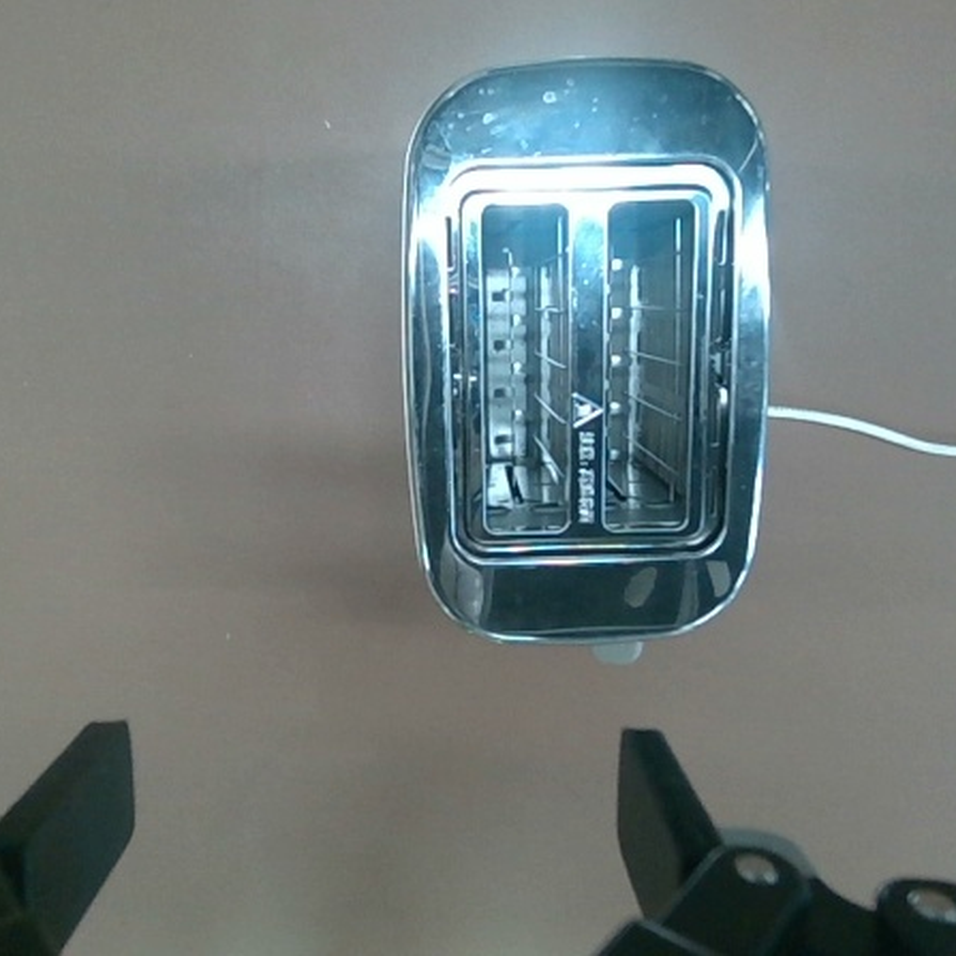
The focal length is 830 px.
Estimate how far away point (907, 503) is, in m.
0.545
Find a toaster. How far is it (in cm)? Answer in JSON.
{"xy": [587, 349], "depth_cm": 35.2}
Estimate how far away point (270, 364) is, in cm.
53.6
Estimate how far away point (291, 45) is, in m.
0.502
